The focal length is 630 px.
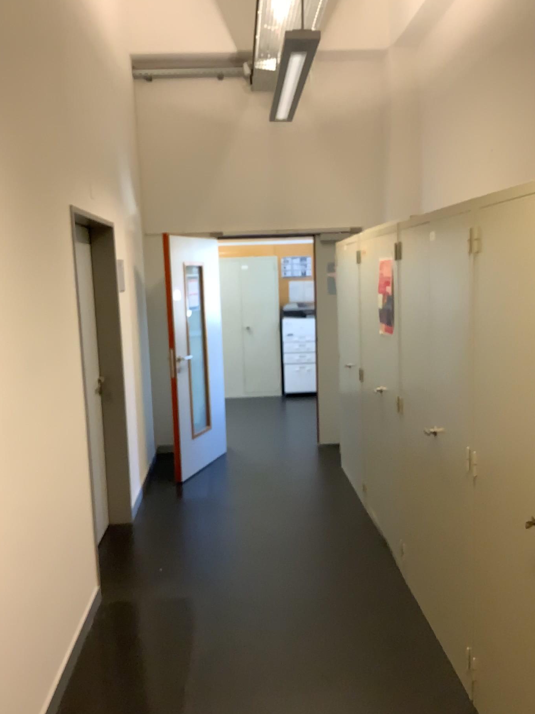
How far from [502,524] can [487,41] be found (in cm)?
312

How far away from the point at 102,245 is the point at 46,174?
151 centimetres

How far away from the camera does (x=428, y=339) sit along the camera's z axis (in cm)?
275

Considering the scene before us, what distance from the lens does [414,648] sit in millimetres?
2775

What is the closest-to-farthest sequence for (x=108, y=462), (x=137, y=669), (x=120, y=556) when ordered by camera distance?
1. (x=137, y=669)
2. (x=120, y=556)
3. (x=108, y=462)

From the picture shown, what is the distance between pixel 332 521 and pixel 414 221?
2214 mm

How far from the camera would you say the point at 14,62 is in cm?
227

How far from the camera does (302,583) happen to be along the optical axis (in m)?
3.39

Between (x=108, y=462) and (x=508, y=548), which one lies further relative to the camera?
(x=108, y=462)

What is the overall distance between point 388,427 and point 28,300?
7.02ft

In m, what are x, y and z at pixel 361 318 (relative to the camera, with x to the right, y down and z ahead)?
(0.63, -0.26, 4.19)

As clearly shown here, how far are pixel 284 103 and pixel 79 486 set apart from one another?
258 cm

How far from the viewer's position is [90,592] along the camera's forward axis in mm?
3125

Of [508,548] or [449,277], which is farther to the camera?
[449,277]

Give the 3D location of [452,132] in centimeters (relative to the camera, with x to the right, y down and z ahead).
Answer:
(136, -164, 460)

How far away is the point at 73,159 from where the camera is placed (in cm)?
310

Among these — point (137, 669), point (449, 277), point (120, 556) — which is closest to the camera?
point (449, 277)

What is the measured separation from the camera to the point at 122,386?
4.55 metres

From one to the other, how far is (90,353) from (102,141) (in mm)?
1315

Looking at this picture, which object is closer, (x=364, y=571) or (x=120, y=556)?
(x=364, y=571)

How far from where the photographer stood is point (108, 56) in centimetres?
416

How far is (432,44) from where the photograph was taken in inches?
194

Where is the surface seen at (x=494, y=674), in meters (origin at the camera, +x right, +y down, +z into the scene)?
(0.77, 1.09, 2.17)
